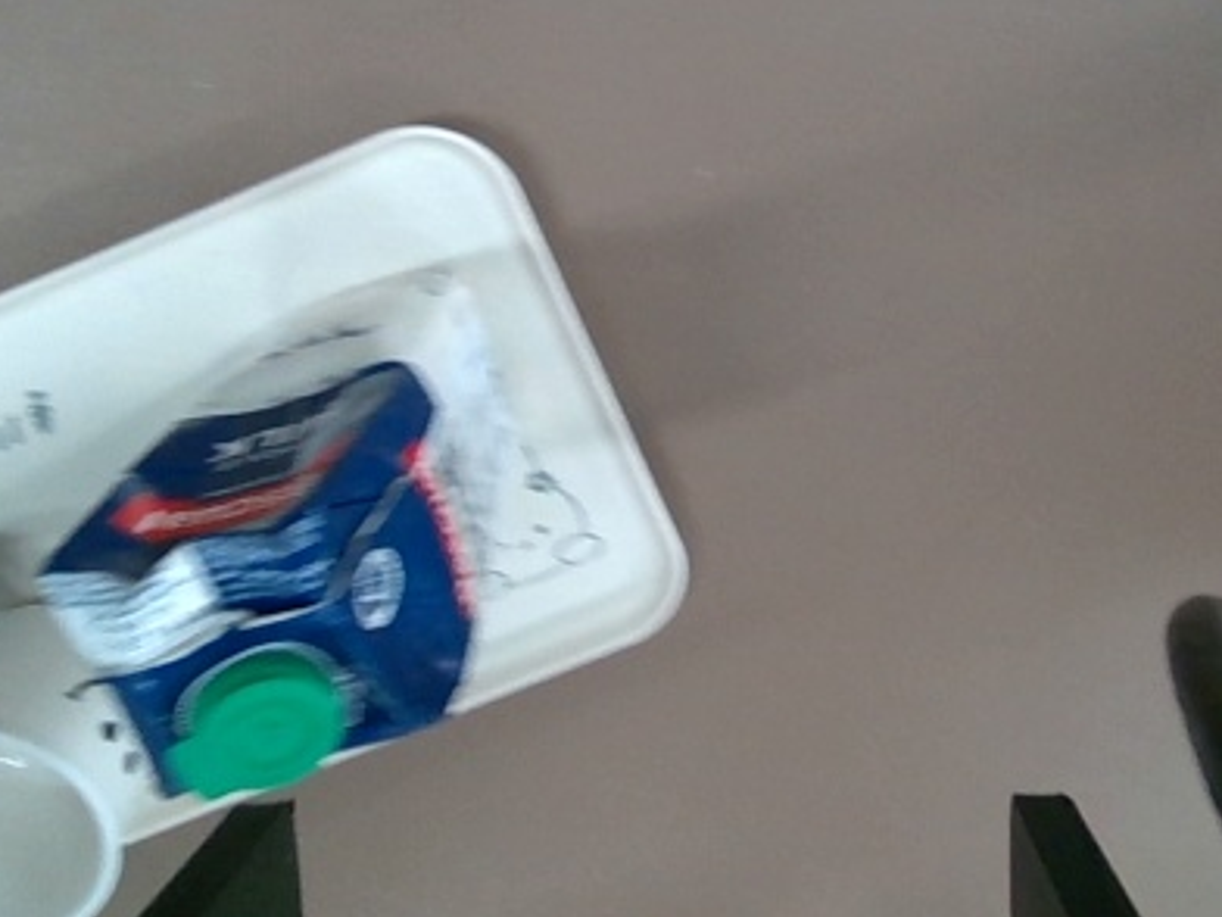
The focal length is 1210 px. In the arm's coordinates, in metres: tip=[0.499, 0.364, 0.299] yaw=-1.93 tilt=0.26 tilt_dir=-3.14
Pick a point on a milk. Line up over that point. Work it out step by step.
Milk: at (279, 556)
Going straight down, the gripper lands at: (620, 255)
Gap right in the picture ~ -0.075 m
Gap up in the picture ~ -0.010 m
Picture right, in the arm's axes = (cos(yaw), sin(yaw)) = (cos(-1.93), sin(-1.93)) = (-0.352, -0.936)
Picture up, in the arm's axes = (-sin(yaw), cos(yaw)) = (0.936, -0.352)
Move = gap right * picture right + gap up * picture up = -0.075 * (-0.352, -0.936) + (-0.010) * (0.936, -0.352) = (0.017, 0.074) m
Goal = tip + move = (0.499, 0.364) + (0.017, 0.074) = (0.516, 0.438) m
Length of the move = sqrt(0.017**2 + 0.074**2) = 0.076 m
Lined up before the move (within 0.02 m)? 0.076 >= 0.02, so no
